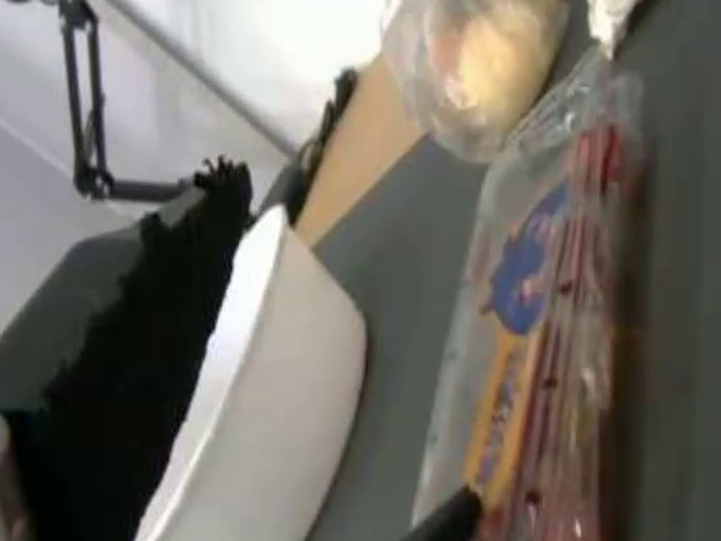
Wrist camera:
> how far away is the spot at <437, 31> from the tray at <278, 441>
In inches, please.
8.5 inches
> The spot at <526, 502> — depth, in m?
0.243 metres
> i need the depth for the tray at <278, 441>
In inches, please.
17.1 inches
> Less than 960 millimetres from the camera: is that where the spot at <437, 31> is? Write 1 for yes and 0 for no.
1
